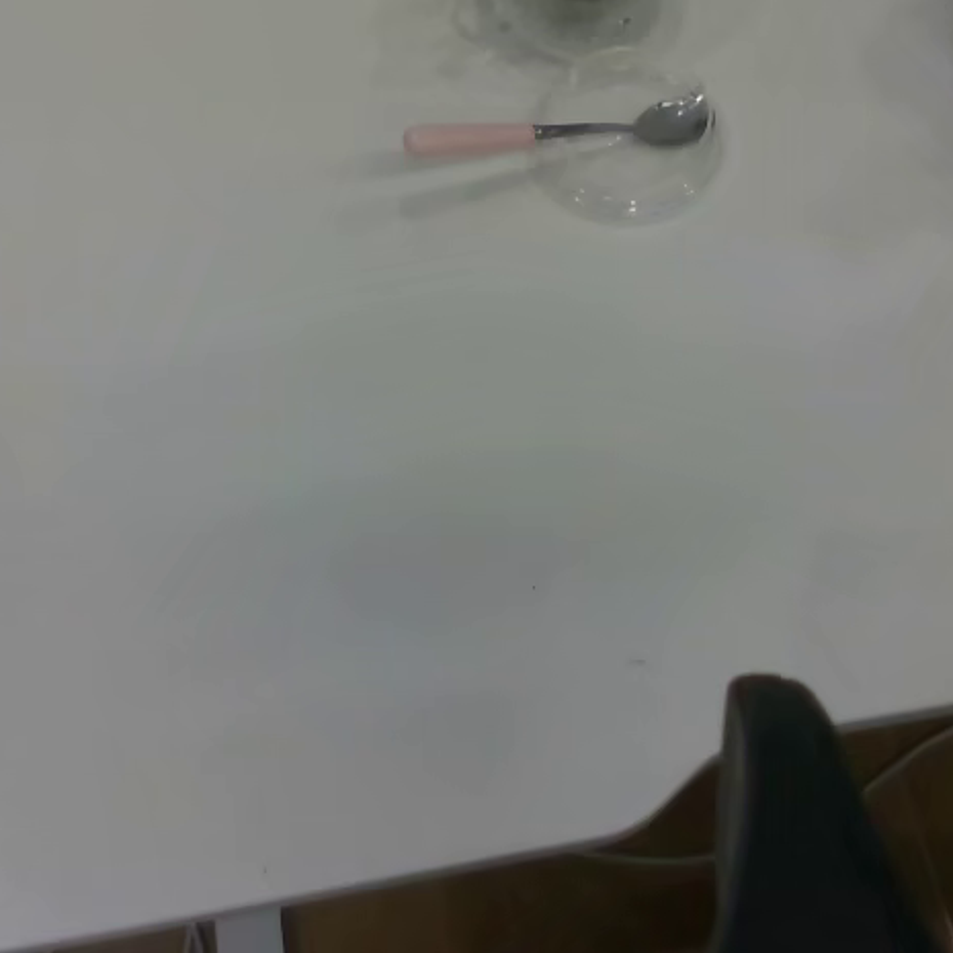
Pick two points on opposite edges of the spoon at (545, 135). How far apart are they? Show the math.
Real span ≈ 14.0 cm
Endpoints: (409, 152), (712, 116)
Apparent span = sqrt((712 - 409)^2 + (152 - 116)^2) = 305 px
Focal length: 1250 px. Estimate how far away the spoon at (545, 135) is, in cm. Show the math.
Distance from the camera = focal length * real span / apparent span = 1250 * 14.0 / 305 = 57.4 cm
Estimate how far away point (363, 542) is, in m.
0.496
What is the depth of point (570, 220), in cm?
55.9
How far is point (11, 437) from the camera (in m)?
0.517
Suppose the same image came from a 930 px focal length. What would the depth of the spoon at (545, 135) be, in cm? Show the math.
Distance from the camera = focal length * real span / apparent span = 930 * 14.0 / 305 = 42.7 cm
